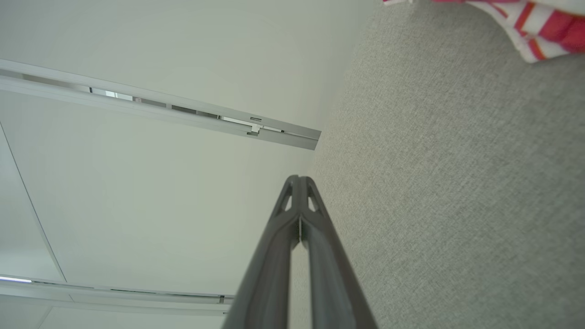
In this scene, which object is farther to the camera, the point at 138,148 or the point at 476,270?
the point at 138,148

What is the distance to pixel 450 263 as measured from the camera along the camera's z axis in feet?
0.460

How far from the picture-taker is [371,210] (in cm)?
22.6

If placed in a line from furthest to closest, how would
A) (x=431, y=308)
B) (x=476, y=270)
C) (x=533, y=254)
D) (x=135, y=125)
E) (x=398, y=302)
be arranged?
(x=135, y=125), (x=398, y=302), (x=431, y=308), (x=476, y=270), (x=533, y=254)

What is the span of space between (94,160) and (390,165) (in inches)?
25.53

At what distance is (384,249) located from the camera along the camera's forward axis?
0.200 m

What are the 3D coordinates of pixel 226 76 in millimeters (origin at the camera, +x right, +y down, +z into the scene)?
(-135, -178, 470)

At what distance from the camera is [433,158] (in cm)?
16.4

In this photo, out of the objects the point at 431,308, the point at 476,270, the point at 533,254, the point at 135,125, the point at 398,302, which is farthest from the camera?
the point at 135,125

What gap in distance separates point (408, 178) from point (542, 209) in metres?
0.087

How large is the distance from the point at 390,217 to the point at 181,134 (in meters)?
0.473

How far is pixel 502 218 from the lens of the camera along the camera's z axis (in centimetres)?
11.6

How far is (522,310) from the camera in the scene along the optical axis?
102 millimetres

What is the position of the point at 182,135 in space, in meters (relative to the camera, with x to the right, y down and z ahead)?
(-0.249, -0.061, 0.514)

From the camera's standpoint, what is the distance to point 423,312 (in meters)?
0.153

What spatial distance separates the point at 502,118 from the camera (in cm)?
12.3

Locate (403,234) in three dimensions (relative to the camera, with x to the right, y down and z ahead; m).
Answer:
(0.090, 0.058, 0.181)

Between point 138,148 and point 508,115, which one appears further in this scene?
point 138,148

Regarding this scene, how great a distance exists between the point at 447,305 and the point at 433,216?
0.056 m

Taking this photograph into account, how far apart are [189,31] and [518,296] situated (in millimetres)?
545

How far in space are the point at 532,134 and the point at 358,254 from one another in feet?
0.578

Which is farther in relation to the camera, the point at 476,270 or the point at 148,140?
the point at 148,140

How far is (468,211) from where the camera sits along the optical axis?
5.29 inches
